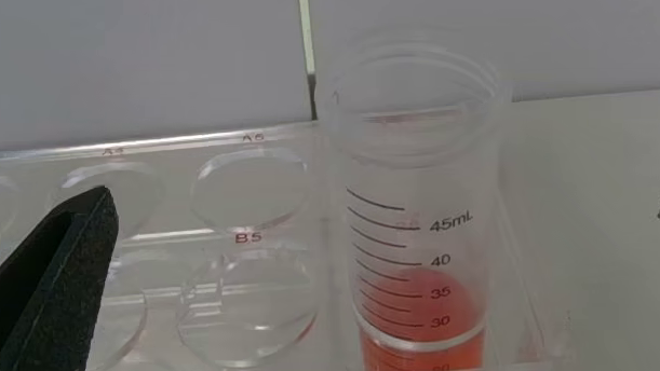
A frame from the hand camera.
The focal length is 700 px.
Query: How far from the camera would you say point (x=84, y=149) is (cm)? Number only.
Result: 31.0
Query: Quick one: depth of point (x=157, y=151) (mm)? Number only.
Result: 304
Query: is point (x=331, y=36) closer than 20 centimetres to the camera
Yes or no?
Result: no
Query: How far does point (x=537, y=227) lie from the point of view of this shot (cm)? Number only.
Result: 26.9
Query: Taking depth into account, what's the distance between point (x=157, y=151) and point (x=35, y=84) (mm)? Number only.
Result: 56
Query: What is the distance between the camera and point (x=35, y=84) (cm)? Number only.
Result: 29.2
